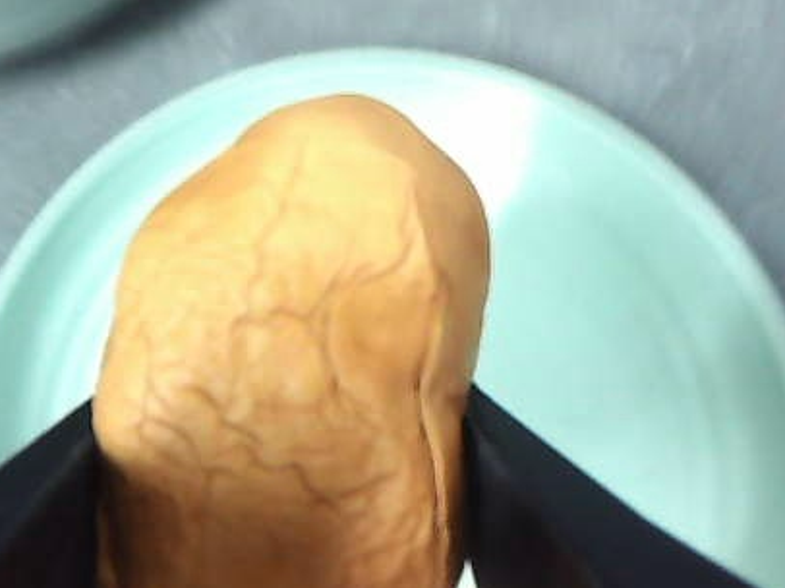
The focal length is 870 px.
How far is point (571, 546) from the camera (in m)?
0.08
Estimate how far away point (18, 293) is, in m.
0.23
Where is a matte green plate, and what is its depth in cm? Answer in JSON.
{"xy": [642, 343], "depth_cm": 21.6}
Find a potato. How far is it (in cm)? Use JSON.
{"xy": [290, 352], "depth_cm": 9.5}
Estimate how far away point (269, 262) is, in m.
0.10
